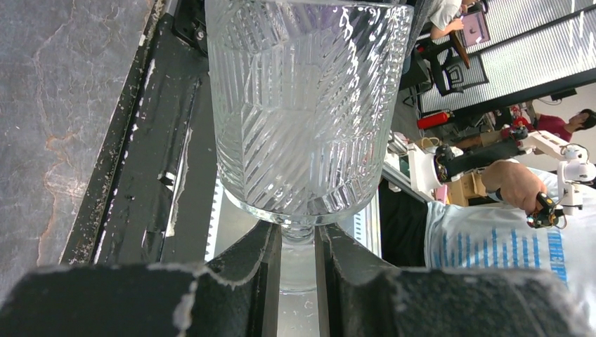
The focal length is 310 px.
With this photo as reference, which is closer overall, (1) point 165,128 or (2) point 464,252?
(1) point 165,128

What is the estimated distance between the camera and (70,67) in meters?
0.298

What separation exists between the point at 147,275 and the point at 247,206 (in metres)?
0.073

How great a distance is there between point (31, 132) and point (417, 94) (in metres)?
4.389

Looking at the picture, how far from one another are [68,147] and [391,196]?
906 millimetres

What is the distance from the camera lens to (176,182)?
0.356 m

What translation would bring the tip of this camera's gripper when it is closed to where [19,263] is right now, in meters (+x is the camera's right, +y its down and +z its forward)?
(-0.224, 0.057, 0.092)

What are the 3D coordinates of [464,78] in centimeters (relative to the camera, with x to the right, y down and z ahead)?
(199.0, -112.0, 371.9)

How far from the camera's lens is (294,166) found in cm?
9.4

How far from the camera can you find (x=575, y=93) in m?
3.362

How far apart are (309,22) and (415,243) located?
1.034 m

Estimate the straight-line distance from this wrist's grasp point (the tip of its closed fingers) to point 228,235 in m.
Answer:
0.274

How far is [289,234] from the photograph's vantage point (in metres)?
0.112

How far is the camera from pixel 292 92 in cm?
8.3

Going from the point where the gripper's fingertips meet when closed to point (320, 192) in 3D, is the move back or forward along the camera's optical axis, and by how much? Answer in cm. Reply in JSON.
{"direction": "back", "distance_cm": 5.0}

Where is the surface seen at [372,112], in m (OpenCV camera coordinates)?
(0.021, -0.018, 0.094)

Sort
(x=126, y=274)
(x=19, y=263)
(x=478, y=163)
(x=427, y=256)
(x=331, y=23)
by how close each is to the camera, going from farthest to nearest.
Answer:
(x=427, y=256), (x=478, y=163), (x=19, y=263), (x=331, y=23), (x=126, y=274)

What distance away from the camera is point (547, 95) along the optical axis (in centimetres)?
339.8

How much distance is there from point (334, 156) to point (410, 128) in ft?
13.058

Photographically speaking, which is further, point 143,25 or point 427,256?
point 427,256

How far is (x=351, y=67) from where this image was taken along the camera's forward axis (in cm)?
8.3

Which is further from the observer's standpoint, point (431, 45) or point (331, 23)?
point (431, 45)

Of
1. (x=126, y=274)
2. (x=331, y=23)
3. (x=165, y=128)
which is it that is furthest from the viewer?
(x=165, y=128)

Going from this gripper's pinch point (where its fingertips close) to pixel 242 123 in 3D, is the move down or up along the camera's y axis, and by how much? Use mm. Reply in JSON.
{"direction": "up", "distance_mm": 32}

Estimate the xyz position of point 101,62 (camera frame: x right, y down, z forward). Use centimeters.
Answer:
(-21.5, -11.4, 32.2)

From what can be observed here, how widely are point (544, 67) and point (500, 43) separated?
53.8cm

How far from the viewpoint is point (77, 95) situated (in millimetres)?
298
